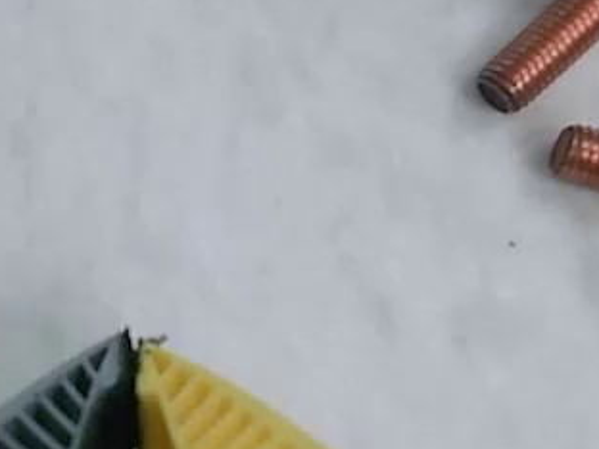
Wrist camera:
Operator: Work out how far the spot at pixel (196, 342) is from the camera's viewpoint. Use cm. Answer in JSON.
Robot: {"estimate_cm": 15.8}
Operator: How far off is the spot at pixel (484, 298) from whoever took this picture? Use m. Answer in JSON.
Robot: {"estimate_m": 0.159}
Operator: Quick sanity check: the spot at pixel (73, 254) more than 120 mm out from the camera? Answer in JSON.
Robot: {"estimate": true}
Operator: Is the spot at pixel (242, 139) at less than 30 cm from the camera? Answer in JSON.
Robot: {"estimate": true}
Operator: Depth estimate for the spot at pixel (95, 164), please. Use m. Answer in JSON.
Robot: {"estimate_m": 0.163}
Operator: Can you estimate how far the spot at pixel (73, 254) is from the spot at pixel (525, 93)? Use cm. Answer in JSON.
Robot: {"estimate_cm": 8.7}
